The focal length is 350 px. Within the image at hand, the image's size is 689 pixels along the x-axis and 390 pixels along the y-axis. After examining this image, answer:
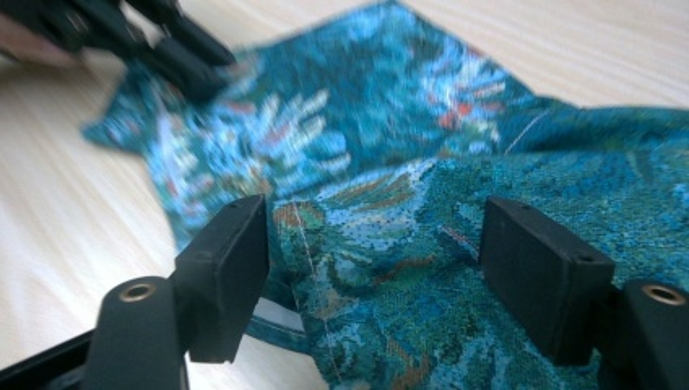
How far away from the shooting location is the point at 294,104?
0.186 metres

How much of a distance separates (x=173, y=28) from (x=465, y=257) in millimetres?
193

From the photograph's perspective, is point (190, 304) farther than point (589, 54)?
No

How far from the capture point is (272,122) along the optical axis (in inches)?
7.23

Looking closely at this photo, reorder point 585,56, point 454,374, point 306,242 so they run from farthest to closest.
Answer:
point 585,56 → point 306,242 → point 454,374

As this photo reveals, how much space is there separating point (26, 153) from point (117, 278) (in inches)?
4.31

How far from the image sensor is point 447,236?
130mm

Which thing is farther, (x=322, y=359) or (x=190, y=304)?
(x=322, y=359)

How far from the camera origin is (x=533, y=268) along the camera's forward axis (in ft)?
0.251

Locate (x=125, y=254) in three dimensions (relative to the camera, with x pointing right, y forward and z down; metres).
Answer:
(-0.101, 0.162, 0.028)

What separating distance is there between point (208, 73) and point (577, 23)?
0.244 meters

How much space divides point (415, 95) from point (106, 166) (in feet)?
0.561

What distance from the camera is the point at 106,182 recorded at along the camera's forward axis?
0.185 m

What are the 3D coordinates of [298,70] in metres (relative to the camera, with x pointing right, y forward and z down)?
(-0.025, 0.196, -0.069)

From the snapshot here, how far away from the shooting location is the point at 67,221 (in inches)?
6.82

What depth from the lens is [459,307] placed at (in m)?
0.117

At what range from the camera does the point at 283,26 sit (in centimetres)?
25.4

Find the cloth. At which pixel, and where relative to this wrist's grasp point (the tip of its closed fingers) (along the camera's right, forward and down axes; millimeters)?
(382, 138), offset (11, 65, -34)
